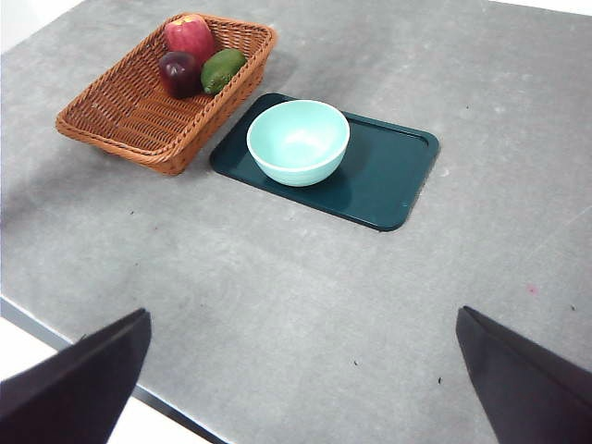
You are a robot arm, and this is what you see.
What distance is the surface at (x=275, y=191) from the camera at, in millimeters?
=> 509 mm
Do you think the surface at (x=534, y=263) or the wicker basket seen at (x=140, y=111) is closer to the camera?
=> The surface at (x=534, y=263)
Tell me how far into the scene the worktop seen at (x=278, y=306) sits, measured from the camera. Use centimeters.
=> 42.3 cm
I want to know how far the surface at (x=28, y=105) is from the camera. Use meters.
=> 0.662 m
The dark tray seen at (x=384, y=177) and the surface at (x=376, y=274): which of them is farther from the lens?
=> The dark tray seen at (x=384, y=177)
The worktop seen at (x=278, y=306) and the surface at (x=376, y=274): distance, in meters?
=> 0.106 m
